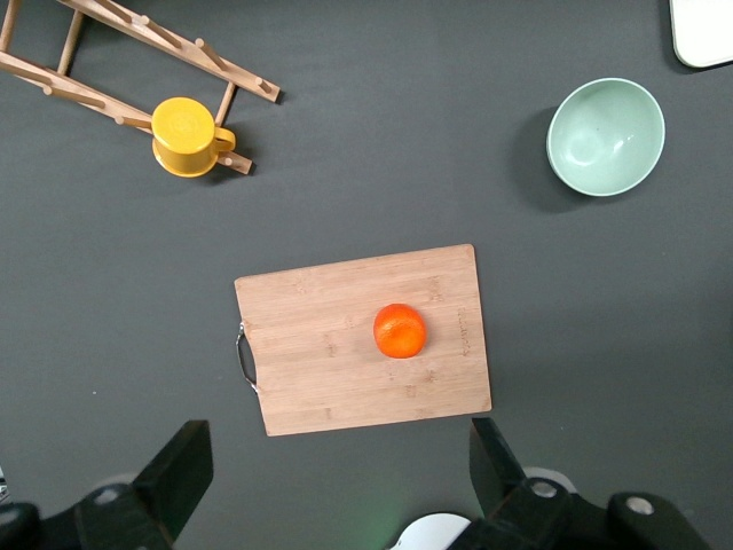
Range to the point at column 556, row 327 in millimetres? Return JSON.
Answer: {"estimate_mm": 615}
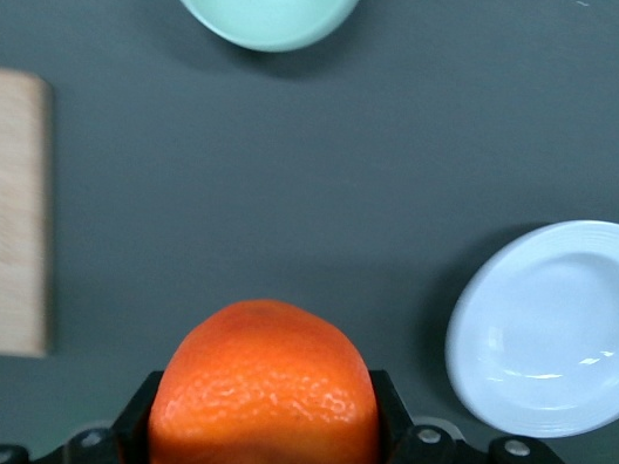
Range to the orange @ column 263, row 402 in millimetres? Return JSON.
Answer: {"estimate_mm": 118}
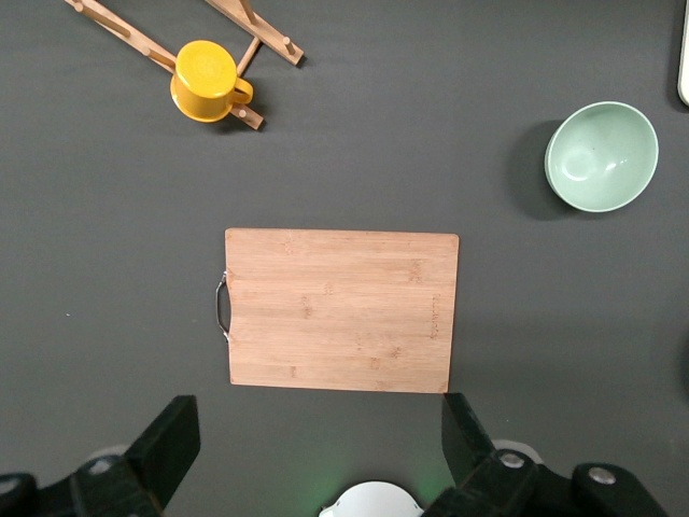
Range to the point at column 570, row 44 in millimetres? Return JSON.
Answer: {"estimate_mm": 544}
